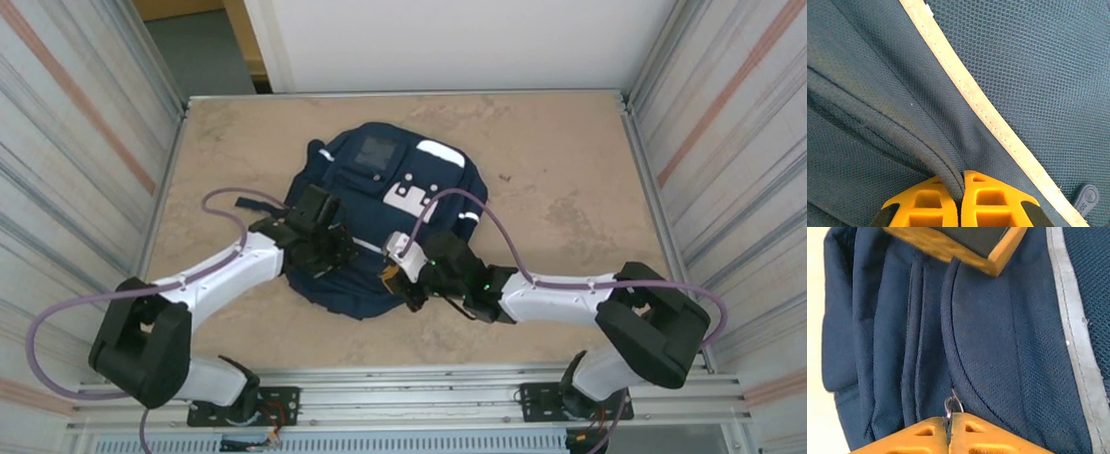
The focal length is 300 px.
Distance from camera to point x=848, y=396 minus distance to point x=1003, y=451: what is it? Use mm. Reply in plain English. Roughly 118 mm.
How far into the scene is point x=993, y=227, counting from the camera? Use mm. Reply in plain English. Maybe 98 mm.
In this picture, how far from the camera is point x=1054, y=442? Use mm. Reply in plain English. That's 99 mm.
Camera-to-point x=812, y=251 range? Use mm. Reply in plain English. The depth is 270 mm.
